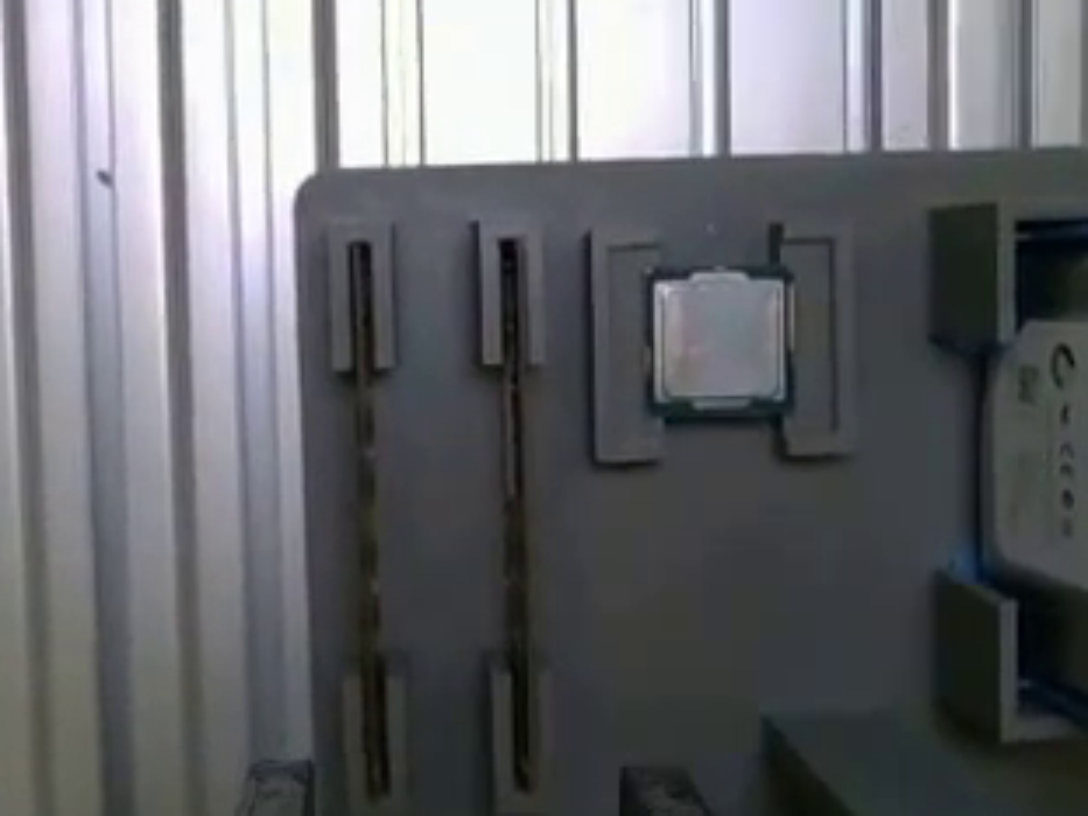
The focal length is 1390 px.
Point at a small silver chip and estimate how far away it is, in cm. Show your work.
Pixel: (722, 323)
Opposite edges: (720, 271), (720, 411)
Size in pixels = 411 − 271 = 140 px
Actual size ≈ 3.4 cm
Depth = focal length × actual size ÷ size in pixels = 1390 × 3.4 ÷ 140 = 33.8 cm
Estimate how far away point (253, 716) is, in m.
0.361
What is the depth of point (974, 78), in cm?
35.2
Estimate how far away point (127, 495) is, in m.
0.358
